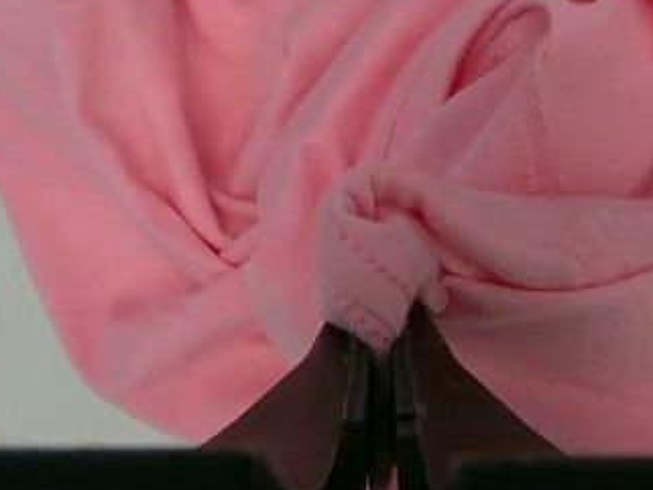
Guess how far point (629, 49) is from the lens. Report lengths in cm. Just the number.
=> 16.5
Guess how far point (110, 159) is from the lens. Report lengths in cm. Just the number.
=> 25.7
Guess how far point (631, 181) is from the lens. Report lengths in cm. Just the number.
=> 16.5
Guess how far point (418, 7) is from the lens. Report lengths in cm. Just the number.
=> 19.7
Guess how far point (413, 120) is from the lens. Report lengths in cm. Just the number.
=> 18.5
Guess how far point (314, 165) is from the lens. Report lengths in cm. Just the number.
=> 19.9
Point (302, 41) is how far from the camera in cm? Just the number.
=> 23.3
